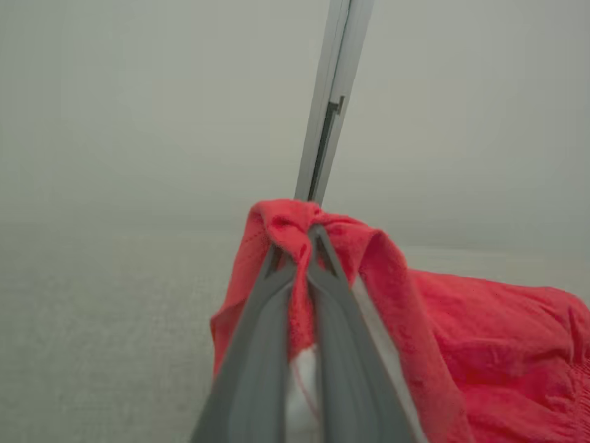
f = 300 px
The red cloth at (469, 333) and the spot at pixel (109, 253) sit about 31.9 cm from each other.
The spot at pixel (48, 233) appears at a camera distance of 32.4 cm.
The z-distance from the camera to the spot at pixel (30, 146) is 52.7 cm.
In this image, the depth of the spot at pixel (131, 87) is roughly 49.3 cm.
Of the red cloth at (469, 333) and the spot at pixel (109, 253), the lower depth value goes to the red cloth at (469, 333).
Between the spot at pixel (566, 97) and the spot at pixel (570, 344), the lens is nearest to the spot at pixel (570, 344).
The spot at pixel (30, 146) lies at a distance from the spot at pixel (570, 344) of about 76.1 cm.
